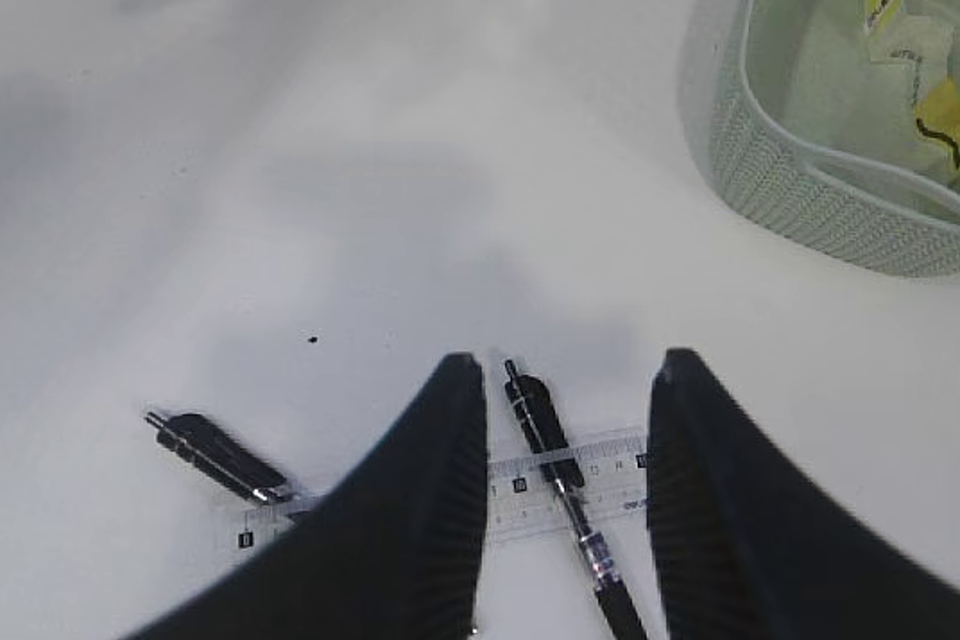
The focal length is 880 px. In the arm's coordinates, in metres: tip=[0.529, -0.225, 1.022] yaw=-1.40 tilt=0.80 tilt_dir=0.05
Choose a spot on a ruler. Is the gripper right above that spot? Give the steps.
Ruler: pixel (523, 510)
Going straight down, the gripper lands at: (476, 478)
Gap right in the picture ≈ 0.017 m
Gap up in the picture ≈ -0.012 m
Picture right, in the arm's axes = (cos(yaw), sin(yaw)) = (cos(-1.40), sin(-1.40)) = (0.170, -0.985)
Picture up, in the arm's axes = (-sin(yaw), cos(yaw)) = (0.985, 0.170)
Move = gap right × picture right + gap up × picture up = 0.017 × (0.170, -0.985) + (-0.012) × (0.985, 0.170) = (-0.009, -0.019) m
Target = tip + move = (0.529, -0.225) + (-0.009, -0.019) = (0.520, -0.244) m
Length of the move = √((-0.009)² + (-0.019)²) = 0.021 m
Lined up (within 0.02 m)? 0.021 ≥ 0.02, so no
